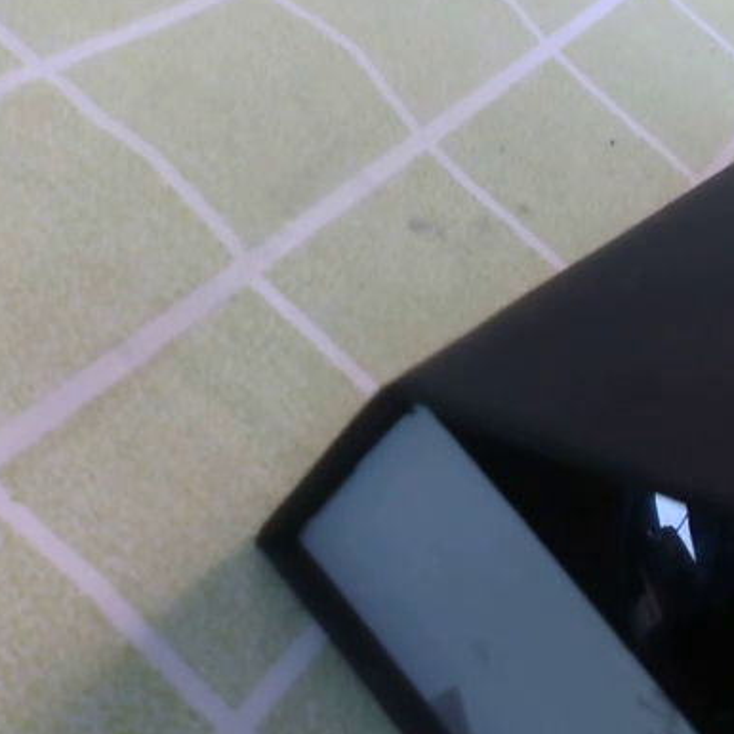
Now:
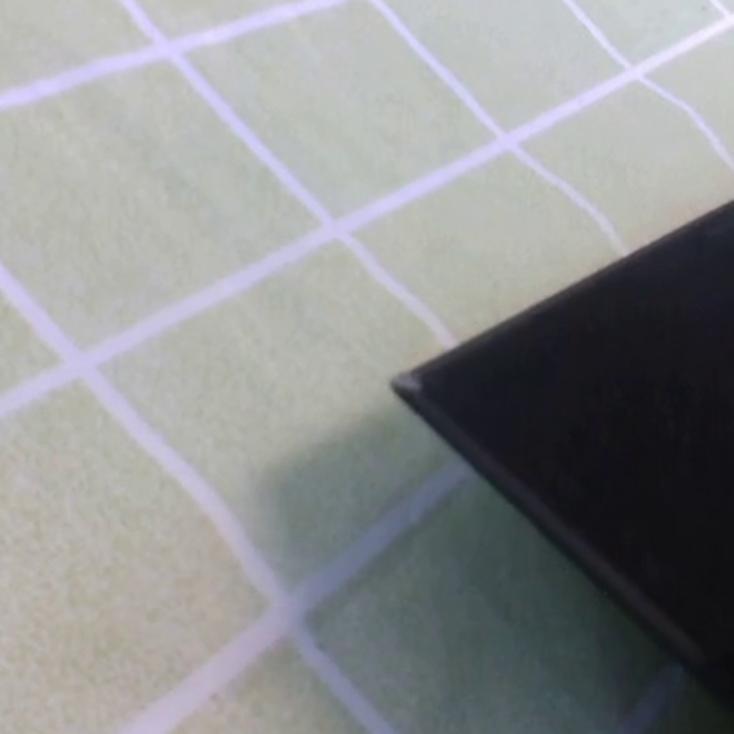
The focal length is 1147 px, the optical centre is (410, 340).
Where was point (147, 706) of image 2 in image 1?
out of view
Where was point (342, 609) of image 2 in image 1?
[40, 457]
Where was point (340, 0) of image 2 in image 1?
out of view
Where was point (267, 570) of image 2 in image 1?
out of view
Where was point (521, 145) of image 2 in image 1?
out of view
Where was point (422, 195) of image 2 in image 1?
[148, 32]
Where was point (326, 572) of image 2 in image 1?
[22, 421]
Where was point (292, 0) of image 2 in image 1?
out of view
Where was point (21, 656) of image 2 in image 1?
out of view
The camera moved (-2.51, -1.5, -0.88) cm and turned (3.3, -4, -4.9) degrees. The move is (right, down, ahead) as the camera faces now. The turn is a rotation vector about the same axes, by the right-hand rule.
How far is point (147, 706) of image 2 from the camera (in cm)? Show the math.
Match in image 1: out of view, so can't triangulate
Estimated depth ≈ 12.2 cm
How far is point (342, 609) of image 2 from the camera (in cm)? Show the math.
Match in image 1: (40, 457)
Lens distortion: small
With the camera's turn undone = (40, 457) rotated by (-3.3, 4, 4.9) degrees = (113, 493)
Disparity in x = 113 − 342 = -229 px
Pixels from centre = 113 − 410 = -297 px
Depth = (focal length × move right − pixels from centre × move ahead) ÷ disparity = (1147 × (-2.51) − (-297) × (-0.88)) ÷ (-229) = (-2878.97 − 261.36) ÷ (-229) = -3140.33 ÷ (-229) = 13.7 cm
